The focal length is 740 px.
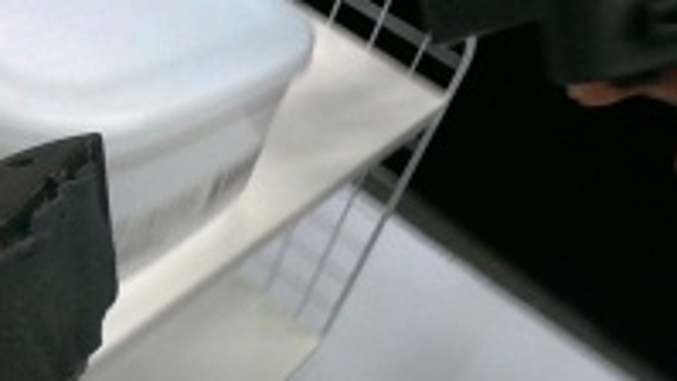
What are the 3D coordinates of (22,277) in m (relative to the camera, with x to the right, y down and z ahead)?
(-0.031, 0.008, 0.074)

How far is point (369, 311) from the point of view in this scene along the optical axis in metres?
0.52

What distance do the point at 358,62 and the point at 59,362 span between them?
290mm

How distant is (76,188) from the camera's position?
0.276 ft

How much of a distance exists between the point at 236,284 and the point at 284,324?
4.1 centimetres

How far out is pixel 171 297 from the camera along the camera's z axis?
8.19 inches

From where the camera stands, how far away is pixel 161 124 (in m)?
0.17

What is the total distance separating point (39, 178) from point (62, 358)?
2.0 cm

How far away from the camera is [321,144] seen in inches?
11.43

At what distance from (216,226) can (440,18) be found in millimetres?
97

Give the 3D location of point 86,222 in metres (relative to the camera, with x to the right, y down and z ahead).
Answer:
(-0.029, 0.004, 0.087)

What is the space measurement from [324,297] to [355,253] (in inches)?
2.38

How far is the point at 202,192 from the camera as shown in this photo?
0.22 m

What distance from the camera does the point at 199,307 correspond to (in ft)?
1.48

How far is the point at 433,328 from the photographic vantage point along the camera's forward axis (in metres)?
0.53

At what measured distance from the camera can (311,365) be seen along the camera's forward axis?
1.534ft

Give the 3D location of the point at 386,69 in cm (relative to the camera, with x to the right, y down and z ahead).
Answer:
(2.4, -6.0, 36.4)
